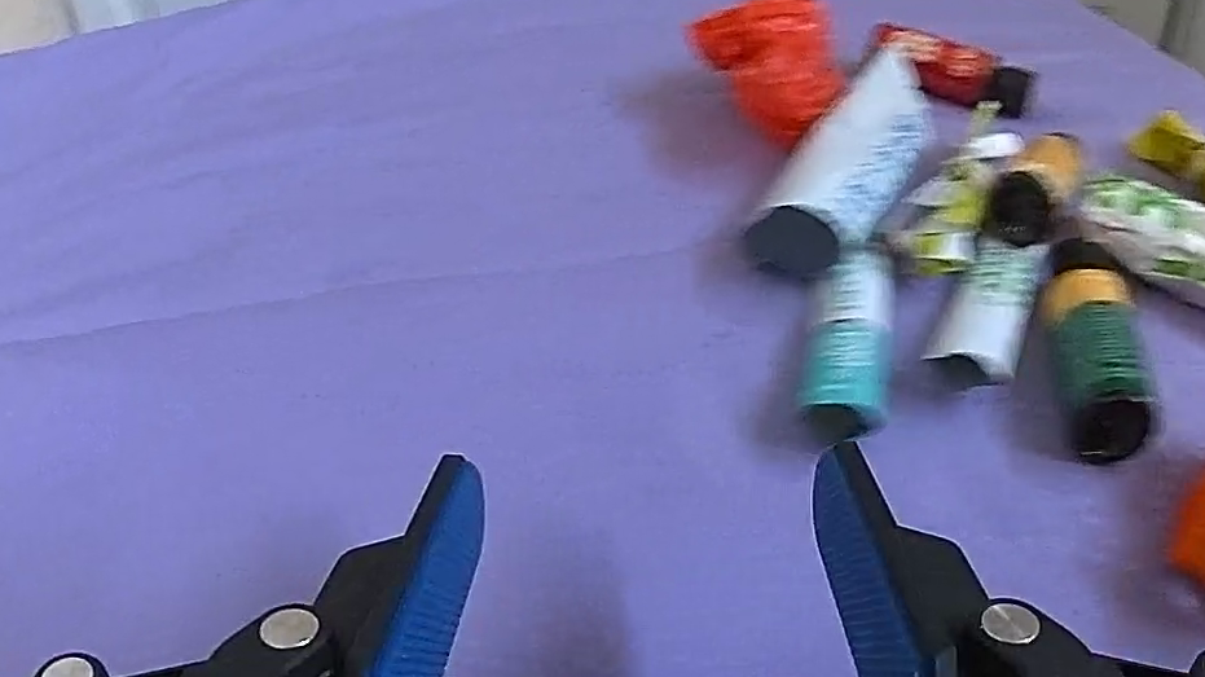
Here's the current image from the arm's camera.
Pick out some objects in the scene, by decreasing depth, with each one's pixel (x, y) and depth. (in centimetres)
- red cylindrical container: [950, 71], 30.2 cm
- black and orange bottle: [1034, 193], 21.3 cm
- white cylindrical container: [835, 189], 21.0 cm
- white cylindrical container: [979, 339], 18.2 cm
- teal cylindrical container: [848, 363], 17.8 cm

